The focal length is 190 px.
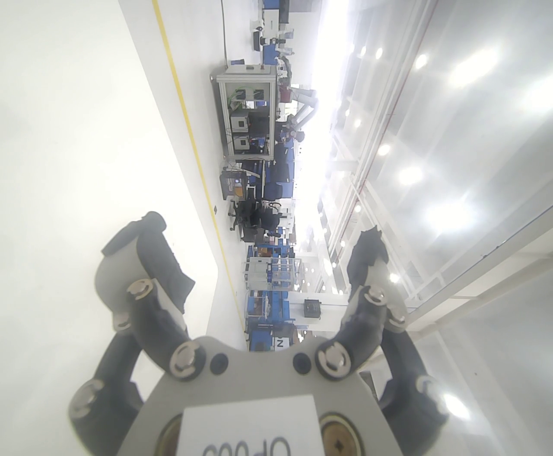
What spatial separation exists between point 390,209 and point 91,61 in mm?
5999

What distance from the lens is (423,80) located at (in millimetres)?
3788

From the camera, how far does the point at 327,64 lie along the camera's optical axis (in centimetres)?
521.5

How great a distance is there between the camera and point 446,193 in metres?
3.595

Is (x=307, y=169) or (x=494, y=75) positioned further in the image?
(x=307, y=169)

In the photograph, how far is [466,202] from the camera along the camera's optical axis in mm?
3294

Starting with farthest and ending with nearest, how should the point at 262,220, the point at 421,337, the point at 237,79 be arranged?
1. the point at 421,337
2. the point at 262,220
3. the point at 237,79

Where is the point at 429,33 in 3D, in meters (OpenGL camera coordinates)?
(3.045, 3.581, -3.575)

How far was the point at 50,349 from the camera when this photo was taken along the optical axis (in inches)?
9.31

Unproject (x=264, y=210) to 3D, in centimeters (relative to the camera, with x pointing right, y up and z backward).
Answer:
(-3.8, 38.0, -442.0)

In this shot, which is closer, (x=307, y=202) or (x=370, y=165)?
(x=370, y=165)

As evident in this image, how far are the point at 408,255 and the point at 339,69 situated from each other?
528.1 centimetres

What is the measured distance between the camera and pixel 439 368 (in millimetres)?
4360

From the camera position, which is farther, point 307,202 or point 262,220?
point 307,202

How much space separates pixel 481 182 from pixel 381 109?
2.756 m

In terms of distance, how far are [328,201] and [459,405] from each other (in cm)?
564.6

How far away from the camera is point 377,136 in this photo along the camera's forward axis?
4948 mm

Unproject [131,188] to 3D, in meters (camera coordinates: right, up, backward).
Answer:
(-0.255, 0.073, -0.367)

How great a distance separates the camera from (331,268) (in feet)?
23.878

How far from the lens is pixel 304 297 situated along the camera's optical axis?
6.702 metres

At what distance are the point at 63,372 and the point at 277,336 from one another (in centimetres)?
657.1

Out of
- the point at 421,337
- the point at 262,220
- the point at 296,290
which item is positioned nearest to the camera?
the point at 262,220

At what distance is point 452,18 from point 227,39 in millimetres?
3763
